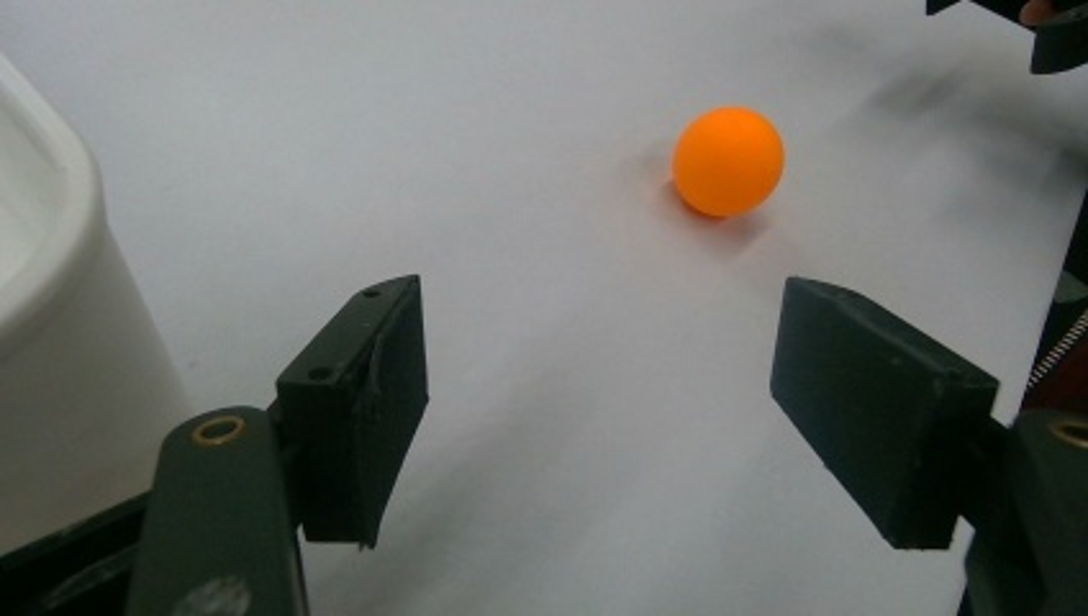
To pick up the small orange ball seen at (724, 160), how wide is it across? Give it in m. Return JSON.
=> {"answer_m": 0.040}
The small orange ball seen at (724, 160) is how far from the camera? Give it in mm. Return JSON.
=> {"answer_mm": 197}
